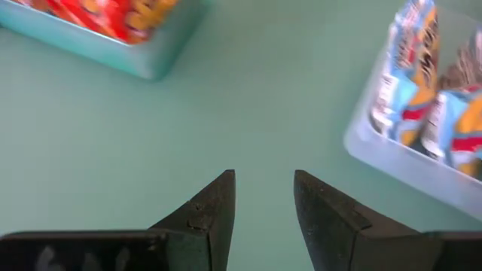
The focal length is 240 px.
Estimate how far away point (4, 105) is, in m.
0.27
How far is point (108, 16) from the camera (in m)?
0.20
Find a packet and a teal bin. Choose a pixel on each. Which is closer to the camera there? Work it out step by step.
Packet: at (450, 139), depth ≈ 21.5 cm
Teal bin: at (144, 59), depth ≈ 25.4 cm
Comparison: 21.5 < 25.4
Closer: packet
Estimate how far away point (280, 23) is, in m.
0.33
